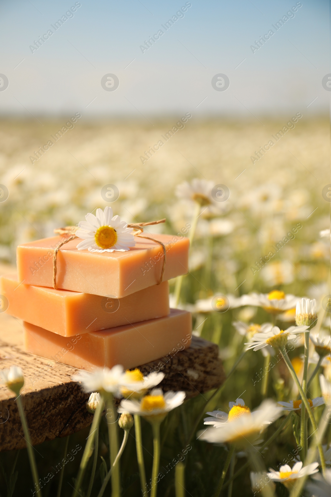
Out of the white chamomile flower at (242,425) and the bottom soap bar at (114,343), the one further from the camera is the bottom soap bar.
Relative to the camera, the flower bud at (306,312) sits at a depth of 11.9 inches.
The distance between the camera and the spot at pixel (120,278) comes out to 12.1 inches.
